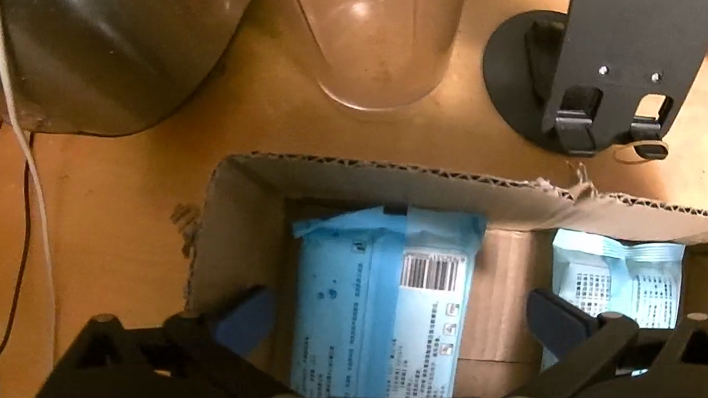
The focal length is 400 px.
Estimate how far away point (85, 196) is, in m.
0.19
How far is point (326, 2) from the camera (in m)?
0.10
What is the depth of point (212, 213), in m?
0.12
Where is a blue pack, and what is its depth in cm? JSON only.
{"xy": [382, 281], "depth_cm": 15.2}
